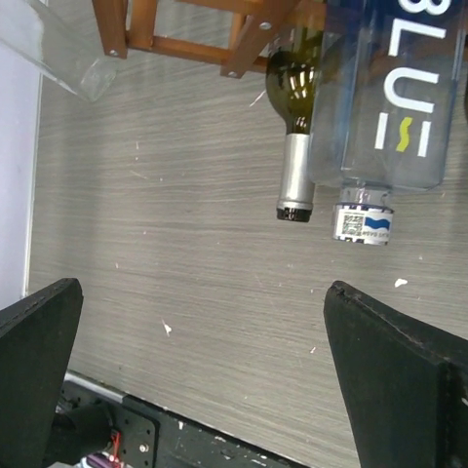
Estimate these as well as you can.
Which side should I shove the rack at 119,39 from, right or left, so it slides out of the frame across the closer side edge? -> Right.
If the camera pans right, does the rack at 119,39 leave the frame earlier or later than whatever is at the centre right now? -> Earlier.
